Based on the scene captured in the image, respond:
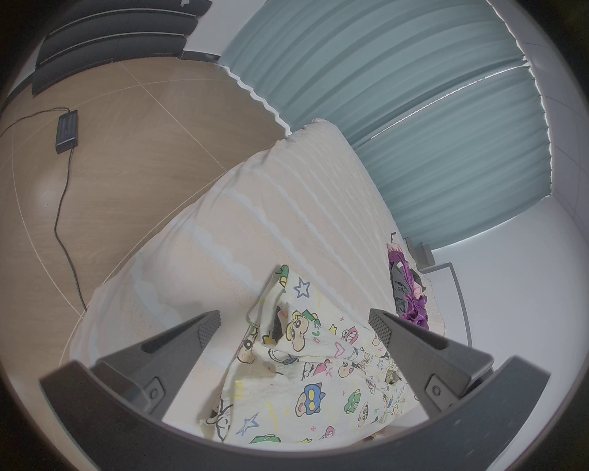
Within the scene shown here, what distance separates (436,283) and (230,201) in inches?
91.75

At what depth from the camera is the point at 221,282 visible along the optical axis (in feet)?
0.459

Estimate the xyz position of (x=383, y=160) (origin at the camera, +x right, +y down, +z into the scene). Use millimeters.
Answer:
(851, -700, 1283)

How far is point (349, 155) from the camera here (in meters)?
0.861

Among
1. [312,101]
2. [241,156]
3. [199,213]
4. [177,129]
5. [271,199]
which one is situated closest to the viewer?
[199,213]

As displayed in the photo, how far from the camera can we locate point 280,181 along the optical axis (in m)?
0.272

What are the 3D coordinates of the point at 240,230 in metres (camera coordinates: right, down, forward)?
(-0.061, -0.005, 0.179)

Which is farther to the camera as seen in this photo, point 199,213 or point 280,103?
point 280,103

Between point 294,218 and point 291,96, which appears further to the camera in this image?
point 291,96

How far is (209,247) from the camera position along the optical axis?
0.148 metres

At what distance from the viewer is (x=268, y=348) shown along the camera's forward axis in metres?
0.132

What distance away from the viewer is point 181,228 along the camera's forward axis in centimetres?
14.8

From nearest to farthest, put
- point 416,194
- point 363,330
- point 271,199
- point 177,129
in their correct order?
point 271,199, point 363,330, point 177,129, point 416,194

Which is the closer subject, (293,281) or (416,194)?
(293,281)

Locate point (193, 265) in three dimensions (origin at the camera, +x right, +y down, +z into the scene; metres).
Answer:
(-0.092, 0.029, 0.131)

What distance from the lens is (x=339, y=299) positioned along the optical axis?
258mm

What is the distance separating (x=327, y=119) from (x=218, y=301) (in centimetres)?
160.1

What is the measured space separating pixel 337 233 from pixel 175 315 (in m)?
0.316

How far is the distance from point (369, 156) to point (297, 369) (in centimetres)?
162.3

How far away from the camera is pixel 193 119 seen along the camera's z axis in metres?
0.658

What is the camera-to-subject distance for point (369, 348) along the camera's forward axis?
0.910 ft

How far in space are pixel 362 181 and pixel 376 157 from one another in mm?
751

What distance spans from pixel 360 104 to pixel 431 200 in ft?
3.963
